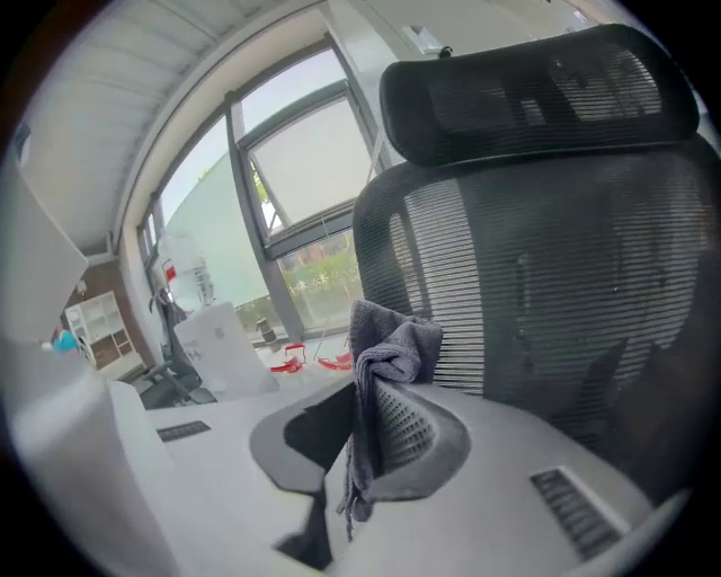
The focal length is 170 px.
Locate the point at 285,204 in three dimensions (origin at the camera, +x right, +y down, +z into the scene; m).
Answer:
(-0.564, -0.622, 1.089)

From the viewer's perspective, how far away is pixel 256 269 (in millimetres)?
1190

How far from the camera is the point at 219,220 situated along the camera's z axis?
1.122m

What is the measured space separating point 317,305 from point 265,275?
0.431m

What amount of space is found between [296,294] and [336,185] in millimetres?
820

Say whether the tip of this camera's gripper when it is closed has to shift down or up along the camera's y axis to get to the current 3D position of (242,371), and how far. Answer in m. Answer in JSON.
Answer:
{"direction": "down", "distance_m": 0.401}

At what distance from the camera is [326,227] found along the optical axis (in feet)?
3.198

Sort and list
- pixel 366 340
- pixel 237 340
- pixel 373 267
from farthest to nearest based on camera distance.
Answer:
pixel 237 340 > pixel 373 267 > pixel 366 340

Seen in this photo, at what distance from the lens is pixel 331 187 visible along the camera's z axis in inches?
39.70

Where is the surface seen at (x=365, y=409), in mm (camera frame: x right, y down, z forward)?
(1, 74, 95)

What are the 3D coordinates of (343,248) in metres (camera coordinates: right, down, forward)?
(-0.136, -0.274, 1.075)

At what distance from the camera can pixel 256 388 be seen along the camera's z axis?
0.835 metres

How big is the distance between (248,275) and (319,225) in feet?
2.491

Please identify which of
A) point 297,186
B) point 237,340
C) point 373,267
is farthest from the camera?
point 297,186

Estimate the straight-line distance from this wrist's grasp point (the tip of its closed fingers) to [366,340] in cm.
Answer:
2.3

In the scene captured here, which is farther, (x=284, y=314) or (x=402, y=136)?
(x=284, y=314)

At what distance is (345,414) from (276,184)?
142.0 centimetres

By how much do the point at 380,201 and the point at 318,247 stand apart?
37.97 inches

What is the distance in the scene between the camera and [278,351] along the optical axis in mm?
1179

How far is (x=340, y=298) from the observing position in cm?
120.6

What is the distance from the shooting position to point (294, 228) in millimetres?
987

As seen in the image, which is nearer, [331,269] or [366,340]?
[366,340]

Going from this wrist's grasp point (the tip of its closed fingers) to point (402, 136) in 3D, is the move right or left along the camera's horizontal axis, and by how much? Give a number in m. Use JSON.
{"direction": "right", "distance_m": 0.041}

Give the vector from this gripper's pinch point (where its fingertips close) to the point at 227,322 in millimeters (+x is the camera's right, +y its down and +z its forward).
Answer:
(-767, 126, 701)

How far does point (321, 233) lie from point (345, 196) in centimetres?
29.6

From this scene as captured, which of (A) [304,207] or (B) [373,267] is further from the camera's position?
(A) [304,207]

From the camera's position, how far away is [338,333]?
123.5cm
